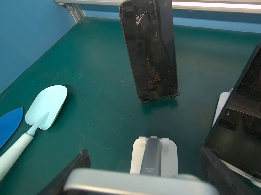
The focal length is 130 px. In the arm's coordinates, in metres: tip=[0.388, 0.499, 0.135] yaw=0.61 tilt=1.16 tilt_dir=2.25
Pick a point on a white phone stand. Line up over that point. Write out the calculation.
White phone stand: pixel (136, 155)
Going straight down, the gripper lands at: (147, 167)
Offset right in the image ≈ -0.020 m
Offset up in the image ≈ 0.020 m
Image right, in the arm's axes = (cos(yaw), sin(yaw)) = (cos(0.61), sin(0.61)) = (0.820, 0.573)
Image up, in the arm's axes = (-sin(yaw), cos(yaw)) = (-0.573, 0.820)
Move = offset right × image right + offset up × image up = -0.020 × (0.820, 0.573) + 0.020 × (-0.573, 0.820) = (-0.028, 0.005) m
Target = tip + move = (0.388, 0.499) + (-0.028, 0.005) = (0.360, 0.504) m
Length of the move = √((-0.028)² + 0.005²) = 0.028 m
Lined up to begin with (within 0.02 m)? 0.028 ≥ 0.02, so no
